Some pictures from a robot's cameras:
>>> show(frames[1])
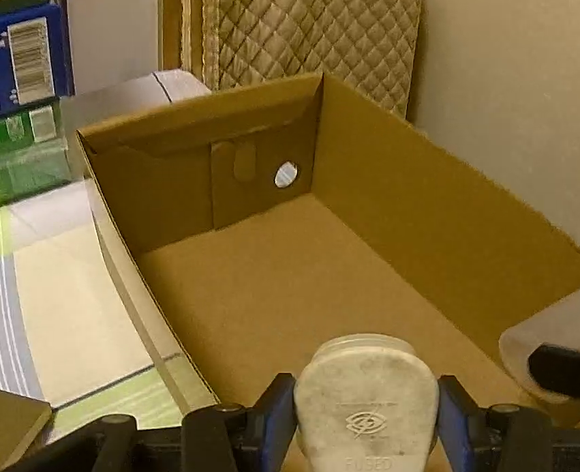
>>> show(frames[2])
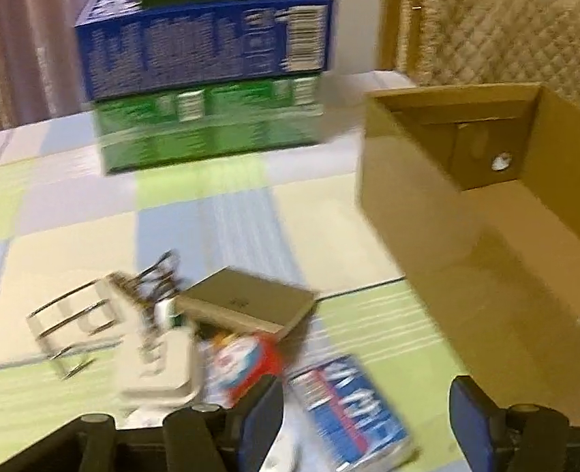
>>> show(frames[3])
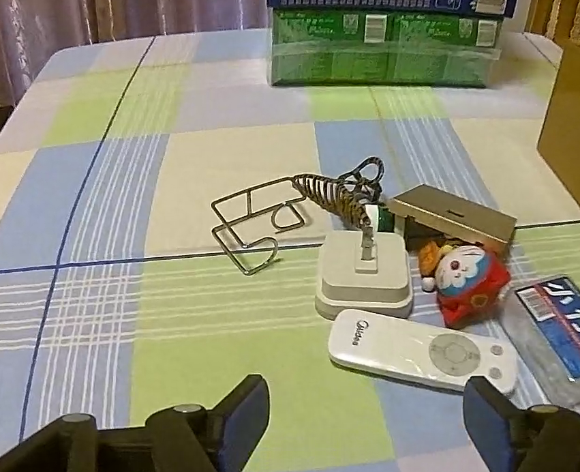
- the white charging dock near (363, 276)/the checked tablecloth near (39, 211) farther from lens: The checked tablecloth
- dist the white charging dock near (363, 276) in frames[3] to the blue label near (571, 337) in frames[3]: 138 mm
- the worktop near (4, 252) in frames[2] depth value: 477 mm
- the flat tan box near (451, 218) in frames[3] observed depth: 338 mm
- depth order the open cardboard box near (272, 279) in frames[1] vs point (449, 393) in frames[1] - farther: The open cardboard box near (272, 279) in frames[1]
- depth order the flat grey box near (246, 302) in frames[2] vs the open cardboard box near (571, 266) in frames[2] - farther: The open cardboard box
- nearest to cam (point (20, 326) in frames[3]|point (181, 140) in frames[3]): Point (20, 326) in frames[3]
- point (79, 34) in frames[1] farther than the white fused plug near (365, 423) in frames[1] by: 1031 mm
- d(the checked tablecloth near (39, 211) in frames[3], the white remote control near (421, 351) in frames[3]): 341 mm
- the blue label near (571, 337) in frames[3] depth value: 272 mm
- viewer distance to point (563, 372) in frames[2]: 243 mm
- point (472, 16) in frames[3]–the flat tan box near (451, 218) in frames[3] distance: 308 mm
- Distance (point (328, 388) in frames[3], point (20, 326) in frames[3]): 223 mm
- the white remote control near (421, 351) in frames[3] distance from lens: 291 mm
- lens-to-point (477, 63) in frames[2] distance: 781 mm
